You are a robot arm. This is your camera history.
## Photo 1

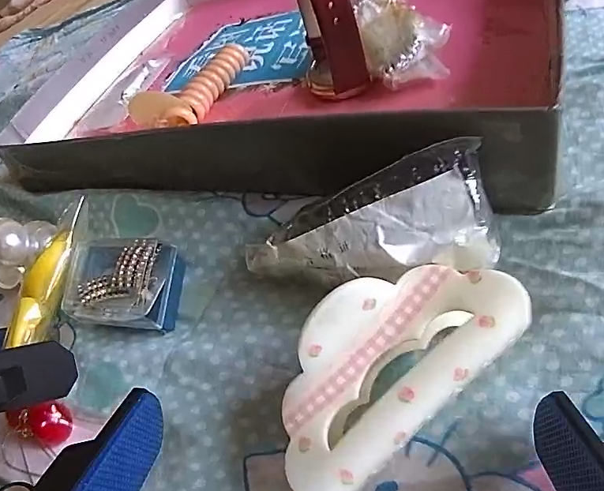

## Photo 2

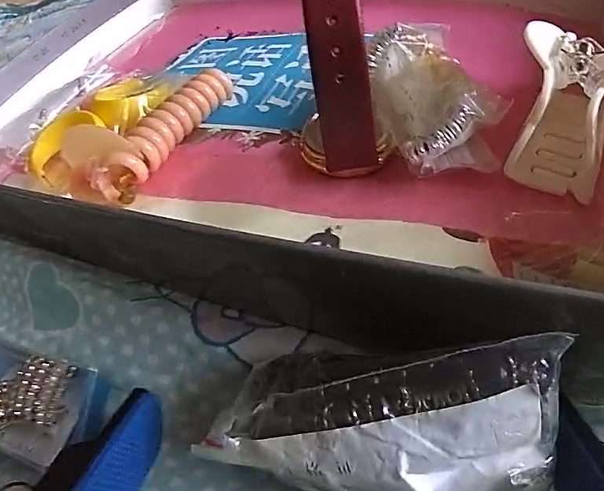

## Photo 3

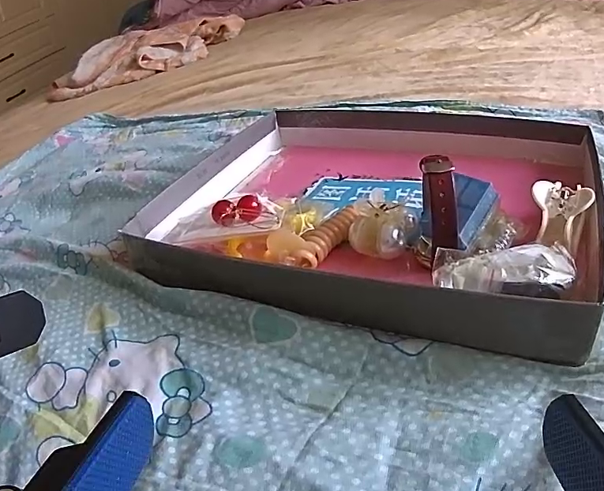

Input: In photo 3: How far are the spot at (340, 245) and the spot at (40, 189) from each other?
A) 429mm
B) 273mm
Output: A)
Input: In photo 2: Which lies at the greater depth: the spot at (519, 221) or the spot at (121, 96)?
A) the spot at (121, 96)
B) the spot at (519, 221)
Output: A)
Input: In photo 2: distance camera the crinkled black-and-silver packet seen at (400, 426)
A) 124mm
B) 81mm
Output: B)
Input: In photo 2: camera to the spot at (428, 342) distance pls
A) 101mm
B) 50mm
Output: A)
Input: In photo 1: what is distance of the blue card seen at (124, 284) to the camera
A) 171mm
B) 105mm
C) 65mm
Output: A)
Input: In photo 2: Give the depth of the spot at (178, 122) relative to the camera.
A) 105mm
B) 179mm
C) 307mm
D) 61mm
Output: B)
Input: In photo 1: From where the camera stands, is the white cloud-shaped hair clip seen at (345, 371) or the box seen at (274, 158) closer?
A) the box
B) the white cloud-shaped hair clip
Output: B)
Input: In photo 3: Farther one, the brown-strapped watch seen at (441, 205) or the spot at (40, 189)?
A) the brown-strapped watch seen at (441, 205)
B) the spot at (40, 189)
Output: B)
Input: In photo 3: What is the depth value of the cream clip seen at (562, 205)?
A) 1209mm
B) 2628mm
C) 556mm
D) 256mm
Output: D)
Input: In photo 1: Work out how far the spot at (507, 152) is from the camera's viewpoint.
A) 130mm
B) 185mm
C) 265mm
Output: A)
